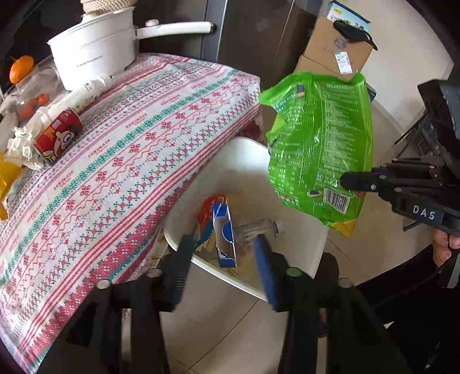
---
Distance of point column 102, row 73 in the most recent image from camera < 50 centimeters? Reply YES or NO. YES.
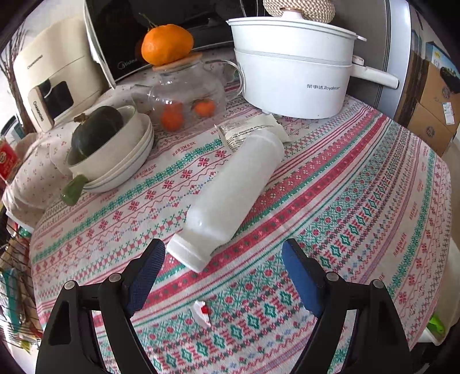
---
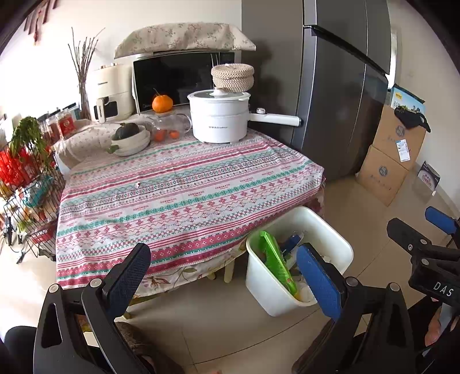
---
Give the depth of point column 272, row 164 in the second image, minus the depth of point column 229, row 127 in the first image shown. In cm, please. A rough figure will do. -6 centimeters.
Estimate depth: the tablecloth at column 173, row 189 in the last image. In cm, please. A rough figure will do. About 44 centimeters.
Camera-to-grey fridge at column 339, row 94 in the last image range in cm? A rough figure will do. About 58 centimeters.
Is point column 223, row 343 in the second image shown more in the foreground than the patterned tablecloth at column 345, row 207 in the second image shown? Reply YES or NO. YES.
